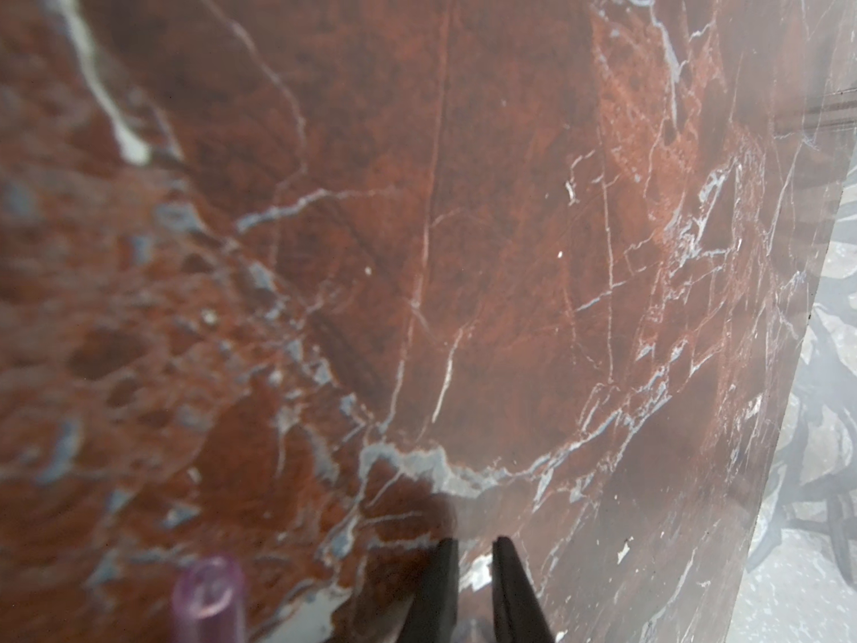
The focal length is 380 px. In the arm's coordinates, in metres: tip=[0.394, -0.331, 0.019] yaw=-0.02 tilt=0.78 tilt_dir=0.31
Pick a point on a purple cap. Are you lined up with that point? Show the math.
Purple cap: pixel (207, 593)
Spot straight below the gripper: (458, 544)
Gap right in the picture ≈ -0.051 m
Gap up in the picture ≈ 0.021 m, ignoring height (the point only appears below the landing spot because of the viewpoint)
Picture right, in the arm's axes = (cos(yaw), sin(yaw)) = (cos(-0.02), sin(-0.02)) = (1.000, -0.020)
Picture up, in the arm's axes = (-sin(yaw), cos(yaw)) = (0.020, 1.000)
Move = gap right × picture right + gap up × picture up = -0.051 × (1.000, -0.020) + 0.021 × (0.020, 1.000) = (-0.051, 0.022) m
New position = tip + move = (0.394, -0.331) + (-0.051, 0.022) = (0.343, -0.309) m
Distance to move = √((-0.051)² + 0.022²) = 0.056 m
Lined up (within 0.02 m)? 0.056 ≥ 0.02, so no
